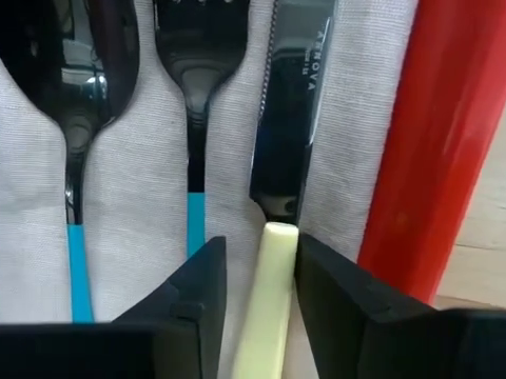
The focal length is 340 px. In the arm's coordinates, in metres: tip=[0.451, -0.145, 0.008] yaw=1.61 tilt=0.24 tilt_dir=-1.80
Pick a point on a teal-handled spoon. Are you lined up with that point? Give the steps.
Teal-handled spoon: at (75, 116)
Spot straight below the gripper: (260, 248)
Gap right in the image: about -0.053 m
Gap up in the image: about 0.041 m
Image right, in the arm's axes = (cos(yaw), sin(yaw)) = (cos(1.61), sin(1.61)) = (-0.039, 0.999)
Image up, in the arm's axes = (-sin(yaw), cos(yaw)) = (-0.999, -0.039)
Move = gap right * image right + gap up * image up = -0.053 * (-0.039, 0.999) + 0.041 * (-0.999, -0.039) = (-0.039, -0.055) m
Goal = tip + move = (0.451, -0.145) + (-0.039, -0.055) = (0.412, -0.200) m
Length of the move = sqrt((-0.039)^2 + (-0.055)^2) = 0.067 m
Lined up (within 0.02 m)? 0.067 >= 0.02, so no
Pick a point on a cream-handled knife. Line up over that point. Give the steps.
Cream-handled knife: at (289, 125)
Spot straight below the gripper: (260, 248)
Gap right in the image: about 0.008 m
Gap up in the image: about 0.040 m
Image right, in the arm's axes = (cos(yaw), sin(yaw)) = (cos(1.61), sin(1.61)) = (-0.039, 0.999)
Image up, in the arm's axes = (-sin(yaw), cos(yaw)) = (-0.999, -0.039)
Move = gap right * image right + gap up * image up = 0.008 * (-0.039, 0.999) + 0.040 * (-0.999, -0.039) = (-0.040, 0.006) m
Goal = tip + move = (0.451, -0.145) + (-0.040, 0.006) = (0.411, -0.139) m
Length of the move = sqrt((-0.040)^2 + 0.006^2) = 0.040 m
Lined up before the move (within 0.02 m)? 0.040 >= 0.02, so no
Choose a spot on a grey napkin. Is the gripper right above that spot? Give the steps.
Grey napkin: at (21, 211)
Spot straight below the gripper: (260, 248)
Gap right in the image: about -0.076 m
Gap up in the image: about 0.011 m
Image right, in the arm's axes = (cos(yaw), sin(yaw)) = (cos(1.61), sin(1.61)) = (-0.039, 0.999)
Image up, in the arm's axes = (-sin(yaw), cos(yaw)) = (-0.999, -0.039)
Move = gap right * image right + gap up * image up = -0.076 * (-0.039, 0.999) + 0.011 * (-0.999, -0.039) = (-0.008, -0.076) m
Goal = tip + move = (0.451, -0.145) + (-0.008, -0.076) = (0.443, -0.221) m
Length of the move = sqrt((-0.008)^2 + (-0.076)^2) = 0.076 m
Lined up (within 0.02 m)? 0.076 >= 0.02, so no
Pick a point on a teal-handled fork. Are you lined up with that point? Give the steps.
Teal-handled fork: at (194, 95)
Spot straight below the gripper: (260, 248)
Gap right in the image: about -0.019 m
Gap up in the image: about 0.047 m
Image right, in the arm's axes = (cos(yaw), sin(yaw)) = (cos(1.61), sin(1.61)) = (-0.039, 0.999)
Image up, in the arm's axes = (-sin(yaw), cos(yaw)) = (-0.999, -0.039)
Move = gap right * image right + gap up * image up = -0.019 * (-0.039, 0.999) + 0.047 * (-0.999, -0.039) = (-0.046, -0.021) m
Goal = tip + move = (0.451, -0.145) + (-0.046, -0.021) = (0.405, -0.166) m
Length of the move = sqrt((-0.046)^2 + (-0.021)^2) = 0.051 m
Lined up (within 0.02 m)? 0.051 >= 0.02, so no
